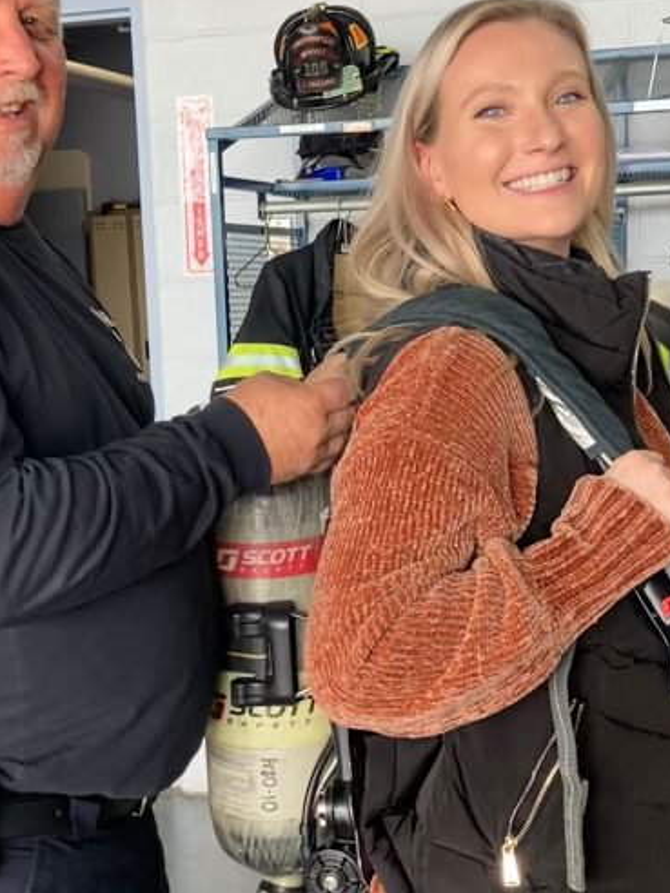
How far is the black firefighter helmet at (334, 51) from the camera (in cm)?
410.5
